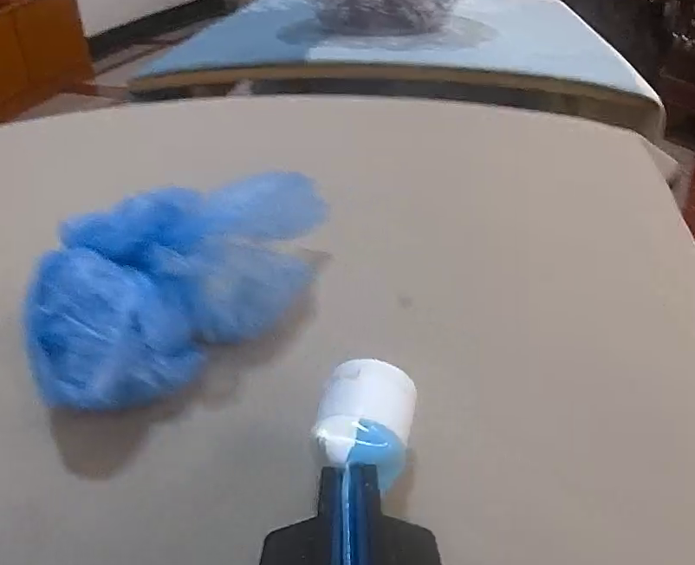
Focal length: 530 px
distance camera pixel (160,52)
Measure in cm. Answer: 283.8
Can you tell how far pixel (319,331) is from the camera? Measure in cm. Answer: 21.3
Say which is more distant from the camera: pixel (642,288) or pixel (601,189). Answer: pixel (601,189)
Checking: how far is pixel (319,331) from pixel (211,356)? Measure in cm. Answer: 4.4
Estimate how far from the lens pixel (113,39) is. Measure in cm. Answer: 300.2
Compared with pixel (211,356), is pixel (57,87) closer to the camera? (Y/N) Answer: N
Give an estimate of the distance between pixel (160,52) and pixel (642,288). Measure in cm. Answer: 321.1
